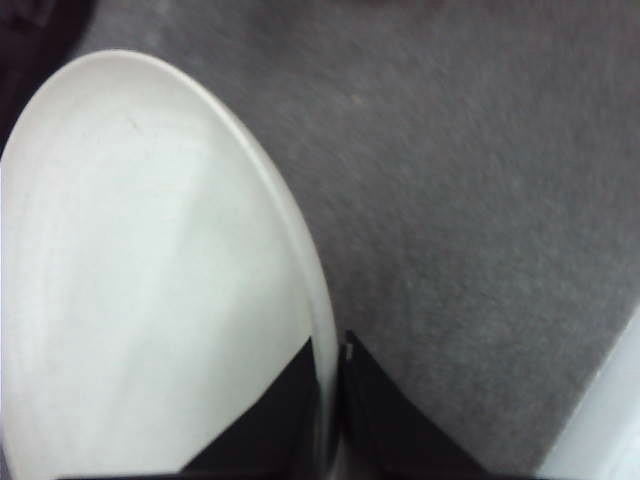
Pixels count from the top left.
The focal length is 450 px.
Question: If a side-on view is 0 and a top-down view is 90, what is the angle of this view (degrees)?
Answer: 67

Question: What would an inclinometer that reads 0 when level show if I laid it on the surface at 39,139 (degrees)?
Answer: 32

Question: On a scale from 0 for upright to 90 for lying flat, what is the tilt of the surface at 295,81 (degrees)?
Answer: 90

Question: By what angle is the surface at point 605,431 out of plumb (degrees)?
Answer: 89

